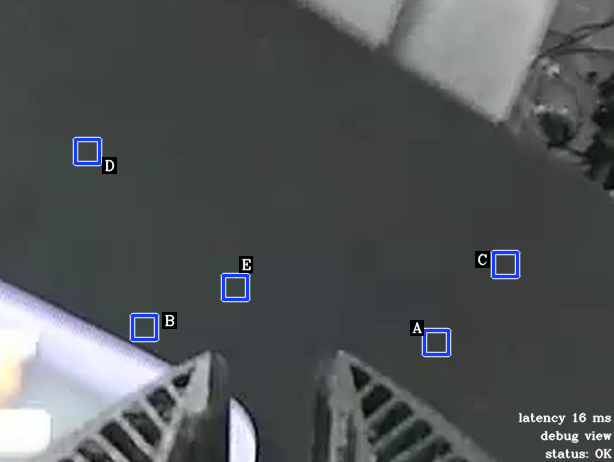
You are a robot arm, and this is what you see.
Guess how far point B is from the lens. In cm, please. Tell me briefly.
Roughly 38 cm from the viewpoint.
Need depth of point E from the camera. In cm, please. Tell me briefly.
About 40 cm from the camera.
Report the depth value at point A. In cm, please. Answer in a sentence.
I'd estimate 41 cm.
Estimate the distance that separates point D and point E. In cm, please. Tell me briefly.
Close to 9 cm.
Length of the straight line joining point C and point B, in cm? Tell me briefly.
About 17 cm, straight-line.
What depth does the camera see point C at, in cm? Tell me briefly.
Close to 44 cm.
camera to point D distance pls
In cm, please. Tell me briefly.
Roughly 40 cm from the viewpoint.
